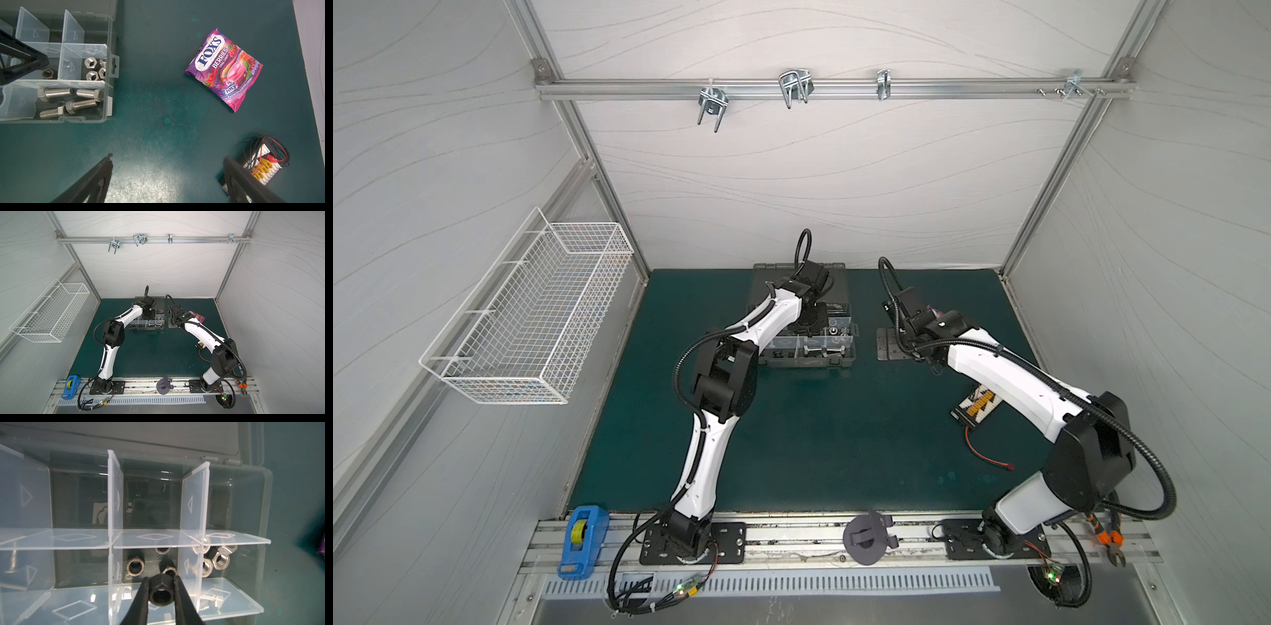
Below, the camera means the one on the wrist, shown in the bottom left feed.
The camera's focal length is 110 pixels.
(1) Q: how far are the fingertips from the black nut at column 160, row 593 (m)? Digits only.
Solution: 0.005
